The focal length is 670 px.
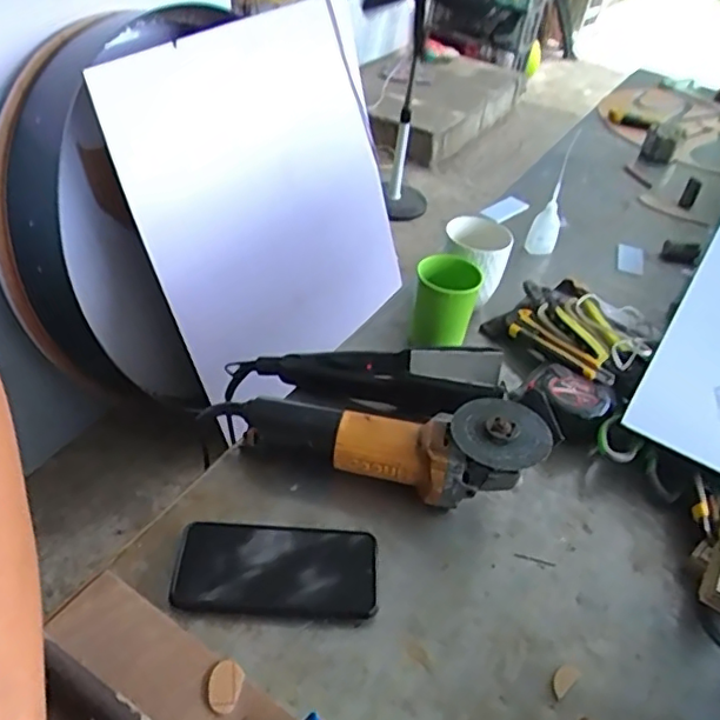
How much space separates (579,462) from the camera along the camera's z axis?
69.2 centimetres

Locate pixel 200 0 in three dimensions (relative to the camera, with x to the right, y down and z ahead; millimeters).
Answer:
(-332, -747, 1399)

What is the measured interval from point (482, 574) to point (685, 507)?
0.721 ft

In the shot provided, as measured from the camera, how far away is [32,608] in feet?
1.057

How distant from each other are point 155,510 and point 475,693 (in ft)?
3.653

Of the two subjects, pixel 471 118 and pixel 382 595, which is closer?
pixel 382 595

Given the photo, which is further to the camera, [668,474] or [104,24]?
[104,24]

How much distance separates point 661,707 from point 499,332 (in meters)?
0.436

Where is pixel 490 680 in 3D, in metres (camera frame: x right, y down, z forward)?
(0.100, 0.247, 0.518)

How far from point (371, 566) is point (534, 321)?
393mm

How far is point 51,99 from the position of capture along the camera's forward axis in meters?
1.195

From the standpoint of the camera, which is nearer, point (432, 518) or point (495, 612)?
point (495, 612)

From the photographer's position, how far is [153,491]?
151.2cm

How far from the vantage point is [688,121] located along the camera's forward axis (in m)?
1.388

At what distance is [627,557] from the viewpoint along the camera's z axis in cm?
61.8

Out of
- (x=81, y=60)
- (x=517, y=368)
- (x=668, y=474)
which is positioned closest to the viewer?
(x=668, y=474)

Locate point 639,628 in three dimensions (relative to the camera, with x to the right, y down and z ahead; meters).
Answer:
(0.238, 0.229, 0.574)

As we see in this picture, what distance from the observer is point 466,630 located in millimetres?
550

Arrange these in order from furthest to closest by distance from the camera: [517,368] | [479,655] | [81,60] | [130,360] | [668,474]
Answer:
1. [130,360]
2. [81,60]
3. [517,368]
4. [668,474]
5. [479,655]

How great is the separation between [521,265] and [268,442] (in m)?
0.476

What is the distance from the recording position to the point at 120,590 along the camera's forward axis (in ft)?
1.721

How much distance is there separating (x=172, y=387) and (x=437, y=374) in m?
0.835

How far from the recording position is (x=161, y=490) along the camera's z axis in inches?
59.75
